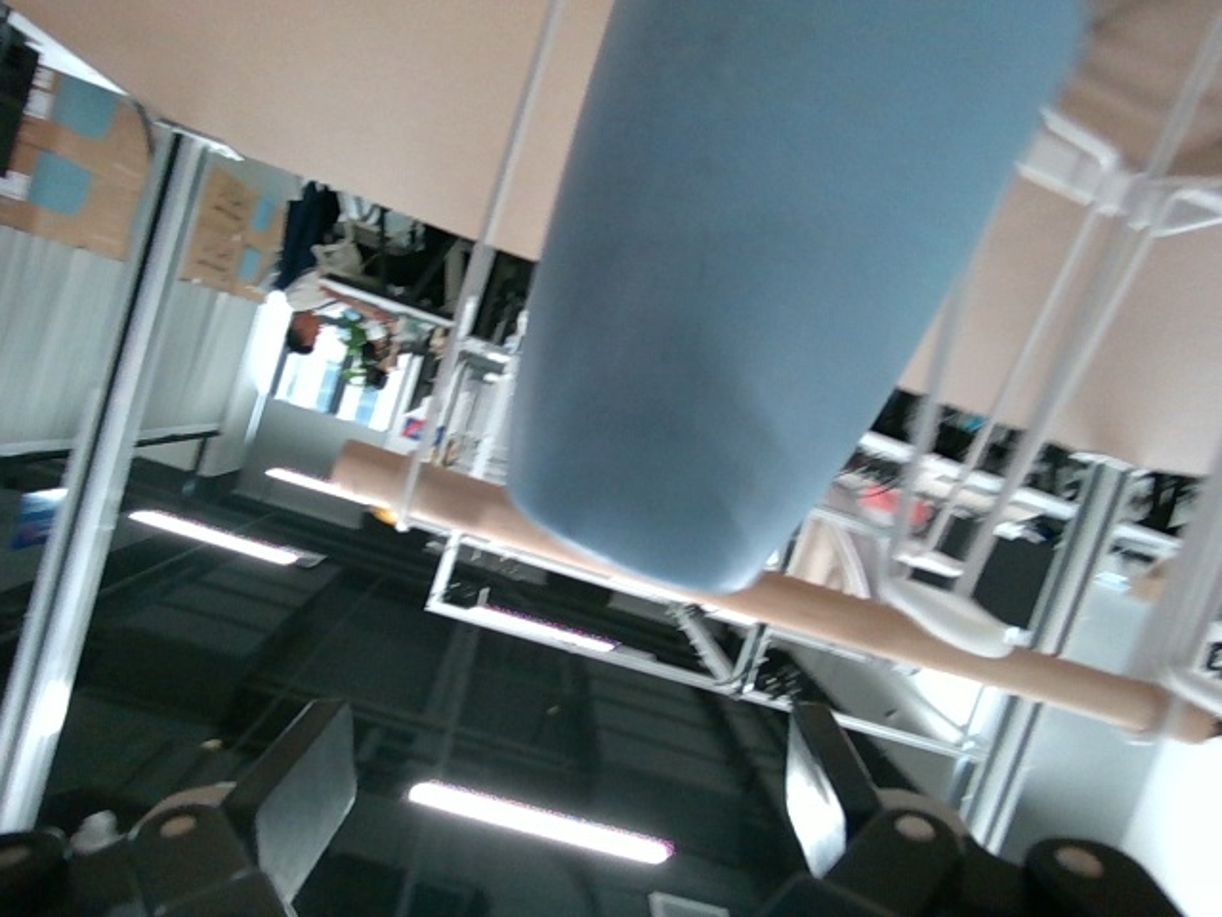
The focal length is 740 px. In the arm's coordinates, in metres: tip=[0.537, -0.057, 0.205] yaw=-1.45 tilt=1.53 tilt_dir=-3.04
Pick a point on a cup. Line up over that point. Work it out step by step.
Cup: at (764, 287)
Spot straight below the gripper: (626, 582)
Offset right in the picture ~ 0.004 m
Offset up in the picture ~ 0.034 m
Picture right, in the arm's axes = (cos(yaw), sin(yaw)) = (cos(-1.45), sin(-1.45)) = (0.121, -0.993)
Picture up, in the arm's axes = (-sin(yaw), cos(yaw)) = (0.993, 0.121)
Move = offset right * picture right + offset up * picture up = 0.004 * (0.121, -0.993) + 0.034 * (0.993, 0.121) = (0.034, 0.000) m
Target = tip + move = (0.537, -0.057) + (0.034, 0.000) = (0.571, -0.057) m
Distance to move = sqrt(0.034**2 + 0.000**2) = 0.034 m
Lined up before moving (within 0.02 m)? 0.034 >= 0.02, so no
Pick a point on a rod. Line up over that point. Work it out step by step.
Rod: at (860, 621)
Spot straight below the gripper: (626, 582)
Offset right in the picture ~ 0.063 m
Offset up in the picture ~ -0.028 m
Picture right, in the arm's axes = (cos(yaw), sin(yaw)) = (cos(-1.45), sin(-1.45)) = (0.121, -0.993)
Picture up, in the arm's axes = (-sin(yaw), cos(yaw)) = (0.993, 0.121)
Move = offset right * picture right + offset up * picture up = 0.063 * (0.121, -0.993) + (-0.028) * (0.993, 0.121) = (-0.020, -0.066) m
Target = tip + move = (0.537, -0.057) + (-0.020, -0.066) = (0.517, -0.123) m
Distance to move = sqrt((-0.020)**2 + (-0.066)**2) = 0.069 m
Lined up before moving (within 0.02 m)? 0.069 >= 0.02, so no
